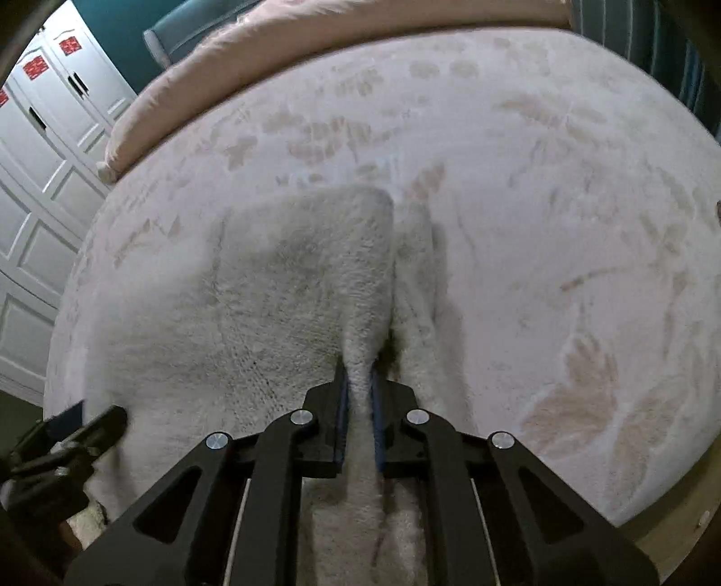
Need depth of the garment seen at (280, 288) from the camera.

0.119 m

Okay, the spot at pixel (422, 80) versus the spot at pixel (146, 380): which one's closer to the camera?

The spot at pixel (146, 380)

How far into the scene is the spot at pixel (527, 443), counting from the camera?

0.105 m

